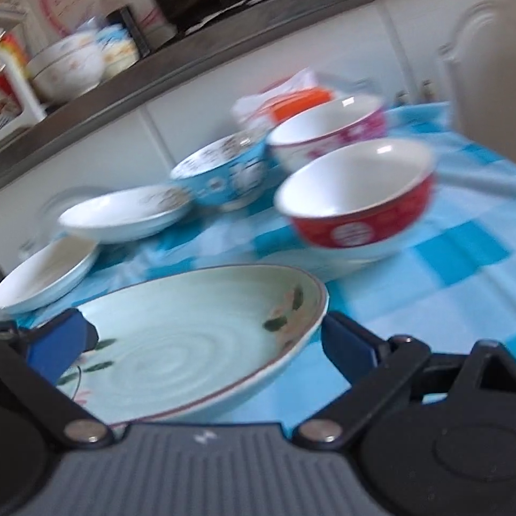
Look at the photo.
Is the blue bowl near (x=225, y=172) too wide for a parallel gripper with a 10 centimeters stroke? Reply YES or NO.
NO
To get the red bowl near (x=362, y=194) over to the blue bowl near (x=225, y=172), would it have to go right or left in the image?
left
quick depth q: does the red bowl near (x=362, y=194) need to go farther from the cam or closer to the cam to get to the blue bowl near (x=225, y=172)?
farther
